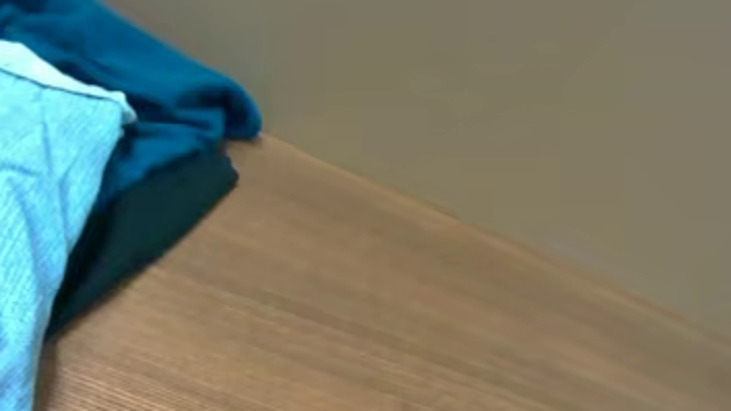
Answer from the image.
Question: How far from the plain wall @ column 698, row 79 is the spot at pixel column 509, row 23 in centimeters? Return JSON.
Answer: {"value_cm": 16.9}

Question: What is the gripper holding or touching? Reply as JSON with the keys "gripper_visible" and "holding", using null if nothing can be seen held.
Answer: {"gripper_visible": false, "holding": null}

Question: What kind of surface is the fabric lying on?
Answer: It is lying on a brown surface with a wood grain.

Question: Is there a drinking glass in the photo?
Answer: No, there is no drinking glass in the photo.

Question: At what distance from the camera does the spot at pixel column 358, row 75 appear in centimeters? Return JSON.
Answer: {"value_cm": 58.1}

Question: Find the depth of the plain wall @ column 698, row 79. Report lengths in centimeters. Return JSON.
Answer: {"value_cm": 55.1}

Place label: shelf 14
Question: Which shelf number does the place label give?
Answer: The label gives shelf 14.

